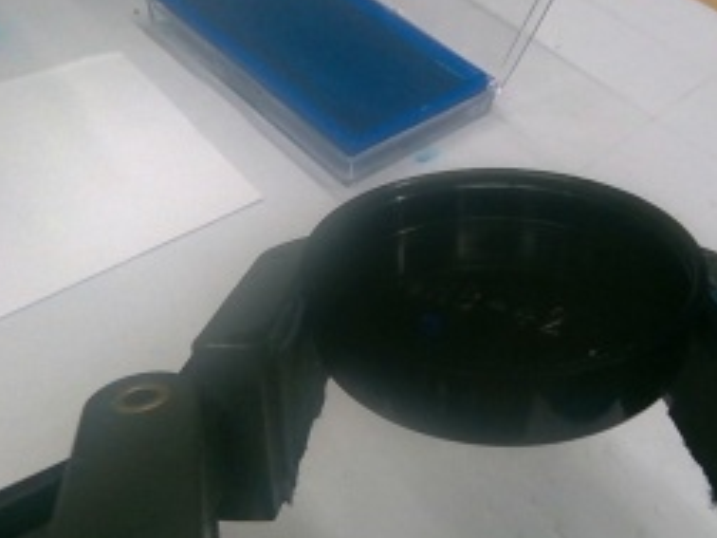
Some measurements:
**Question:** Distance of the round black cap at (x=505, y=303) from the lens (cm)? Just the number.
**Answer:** 8.8

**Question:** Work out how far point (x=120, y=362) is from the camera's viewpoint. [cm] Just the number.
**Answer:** 18.3

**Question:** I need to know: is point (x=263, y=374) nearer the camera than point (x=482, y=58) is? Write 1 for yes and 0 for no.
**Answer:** 1

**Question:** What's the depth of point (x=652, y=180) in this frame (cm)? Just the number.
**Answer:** 25.7

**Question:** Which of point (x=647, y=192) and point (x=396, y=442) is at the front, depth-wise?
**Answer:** point (x=396, y=442)

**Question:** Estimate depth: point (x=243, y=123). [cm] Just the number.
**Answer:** 25.5

